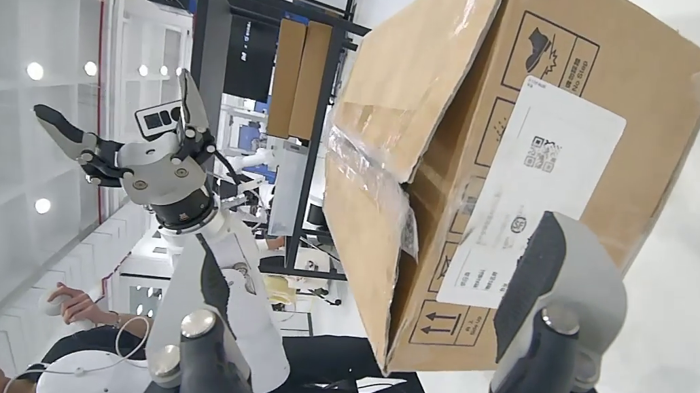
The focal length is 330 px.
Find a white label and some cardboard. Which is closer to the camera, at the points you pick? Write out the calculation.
White label: at (558, 142), depth ≈ 17.4 cm
Cardboard: at (293, 32), depth ≈ 82.7 cm
Comparison: 17.4 < 82.7
Closer: white label
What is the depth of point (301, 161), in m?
0.957
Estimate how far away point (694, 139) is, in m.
0.195
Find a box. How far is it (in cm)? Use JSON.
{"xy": [519, 92], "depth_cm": 15.9}
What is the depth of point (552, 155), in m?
0.176
